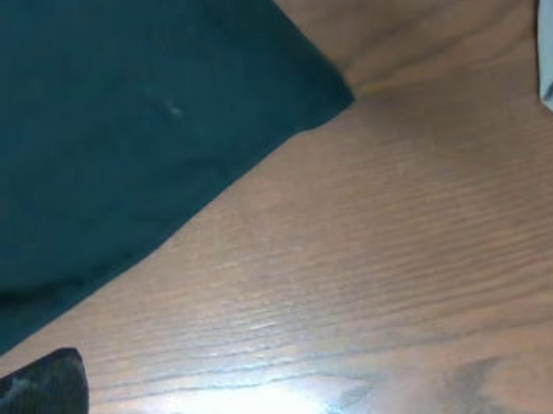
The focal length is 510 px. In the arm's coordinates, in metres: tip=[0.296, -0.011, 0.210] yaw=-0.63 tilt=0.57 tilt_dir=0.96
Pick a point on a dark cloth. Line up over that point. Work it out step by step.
Dark cloth: pixel (72, 88)
Where the gripper would land: (339, 313)
Offset right in the picture ≈ -0.176 m
Offset up in the picture ≈ 0.145 m
Picture right, in the arm's axes = (cos(yaw), sin(yaw)) = (cos(-0.63), sin(-0.63)) = (0.808, -0.589)
Picture up, in the arm's axes = (-sin(yaw), cos(yaw)) = (0.589, 0.808)
Move = offset right * picture right + offset up * picture up = -0.176 * (0.808, -0.589) + 0.145 * (0.589, 0.808) = (-0.057, 0.221) m
Goal = tip + move = (0.296, -0.011) + (-0.057, 0.221) = (0.239, 0.210) m
Distance to move = sqrt((-0.057)^2 + 0.221^2) = 0.228 m
Lined up already (within 0.02 m)? 0.228 >= 0.02, so no
